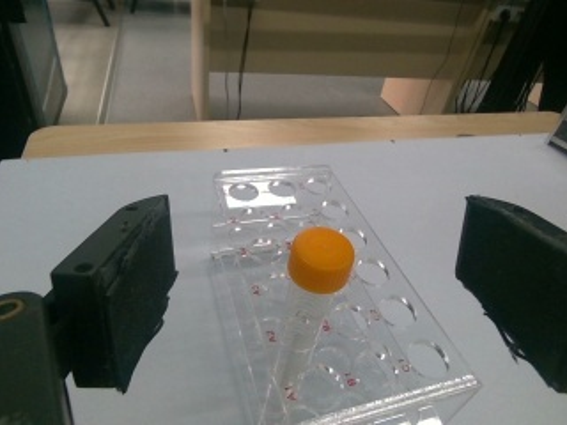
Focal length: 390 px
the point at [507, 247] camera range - 8.5 cm
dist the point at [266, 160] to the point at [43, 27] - 153.0 cm
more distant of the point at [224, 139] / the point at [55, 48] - The point at [55, 48]
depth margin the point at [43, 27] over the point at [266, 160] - 105.0 cm
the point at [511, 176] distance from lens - 42.9 cm
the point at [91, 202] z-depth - 30.7 cm
